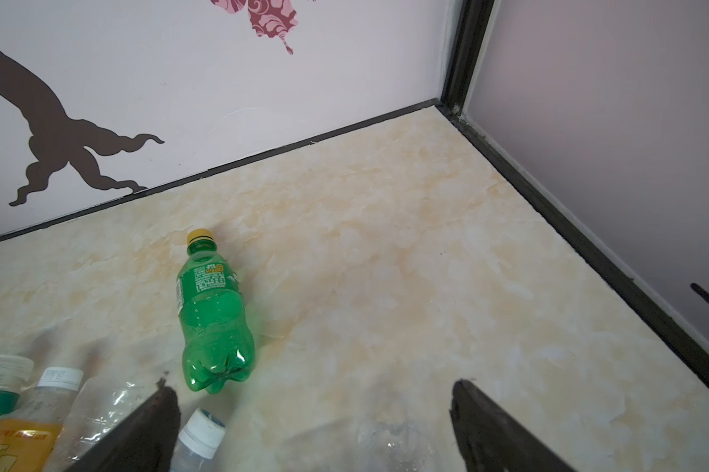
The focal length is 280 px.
**If this picture were rotated 90 degrees clockwise, which of the orange-labelled bottle at pixel column 11, row 455 or the green bottle at pixel column 213, row 312 would be further left?
Options: the orange-labelled bottle | the green bottle**
the orange-labelled bottle

**Splitting the photo down the middle, which half would be wrong to throw away if the green bottle at pixel column 213, row 312 is needed, right or left?
Options: right | left**
left

**Does the orange-labelled bottle at pixel column 11, row 455 appear somewhere other than right of the photo's centre?
Options: no | yes**
yes

**If a loop walks image rows from top to bottom, which of the white-capped bottle at pixel column 203, row 433 or the green bottle at pixel column 213, row 312 does it hit last?
Options: the green bottle | the white-capped bottle**
the white-capped bottle

**If the orange-labelled bottle at pixel column 11, row 455 is tapped gently on its left side as the camera sees it, so it shifts a bit, are the white-capped bottle at pixel column 203, row 433 and the orange-labelled bottle at pixel column 11, row 455 closer together or further apart afterwards?
Options: further apart | closer together**
closer together

